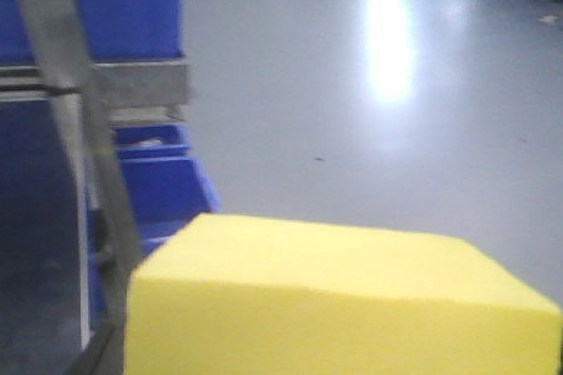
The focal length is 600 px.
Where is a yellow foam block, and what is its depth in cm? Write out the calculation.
Location: (340, 342)
Opposite edges: (125, 363), (559, 363)
Apparent size = 559 - 125 = 434 px
Physical size: about 5.5 cm
Depth = focal length * physical size / apparent size = 600 * 5.5 / 434 = 7.6 cm
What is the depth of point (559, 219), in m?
1.668
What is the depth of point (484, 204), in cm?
173.6
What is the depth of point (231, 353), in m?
0.076
